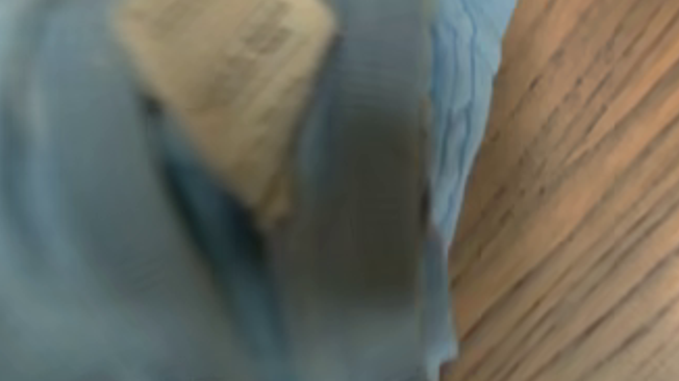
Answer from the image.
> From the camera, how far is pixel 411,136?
16 cm
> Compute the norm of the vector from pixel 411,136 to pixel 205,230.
6 cm
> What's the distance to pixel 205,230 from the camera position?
17 cm
